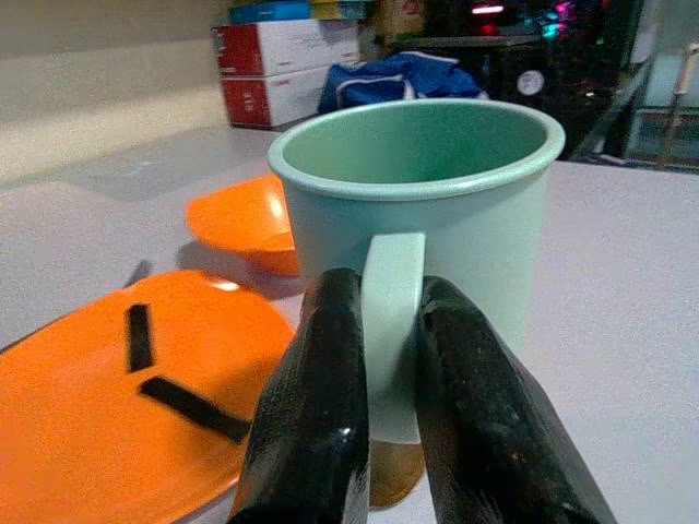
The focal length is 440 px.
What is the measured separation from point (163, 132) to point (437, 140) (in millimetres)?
870

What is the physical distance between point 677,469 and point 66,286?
461 millimetres

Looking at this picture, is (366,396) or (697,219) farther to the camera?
(697,219)

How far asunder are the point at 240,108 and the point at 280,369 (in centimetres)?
98.7

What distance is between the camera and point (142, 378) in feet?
0.90

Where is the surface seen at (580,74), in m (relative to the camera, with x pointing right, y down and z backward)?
(0.466, -0.370, -0.885)

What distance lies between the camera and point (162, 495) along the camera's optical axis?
0.20 metres

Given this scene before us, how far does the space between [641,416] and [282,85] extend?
0.88m

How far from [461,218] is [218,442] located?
18.8 centimetres

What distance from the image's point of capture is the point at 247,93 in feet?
3.07

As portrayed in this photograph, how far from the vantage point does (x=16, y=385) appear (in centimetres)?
27.0

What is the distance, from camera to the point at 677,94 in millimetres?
885

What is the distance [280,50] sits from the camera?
0.90 meters

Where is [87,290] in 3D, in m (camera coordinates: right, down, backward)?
(-0.231, 0.029, -0.390)

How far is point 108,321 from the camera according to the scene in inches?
12.63

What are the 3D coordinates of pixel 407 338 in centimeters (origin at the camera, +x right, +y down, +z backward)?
(1.1, 1.5, -8.0)

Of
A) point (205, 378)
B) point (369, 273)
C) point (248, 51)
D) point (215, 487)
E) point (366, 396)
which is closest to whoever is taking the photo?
point (366, 396)

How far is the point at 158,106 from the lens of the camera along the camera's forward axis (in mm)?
883

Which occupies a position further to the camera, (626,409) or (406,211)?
(626,409)

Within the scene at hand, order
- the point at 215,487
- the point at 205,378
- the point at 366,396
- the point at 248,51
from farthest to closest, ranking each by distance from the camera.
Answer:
1. the point at 248,51
2. the point at 205,378
3. the point at 215,487
4. the point at 366,396

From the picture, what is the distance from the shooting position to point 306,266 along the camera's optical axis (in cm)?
13.5

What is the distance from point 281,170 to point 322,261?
27mm

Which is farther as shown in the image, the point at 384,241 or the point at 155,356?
the point at 155,356
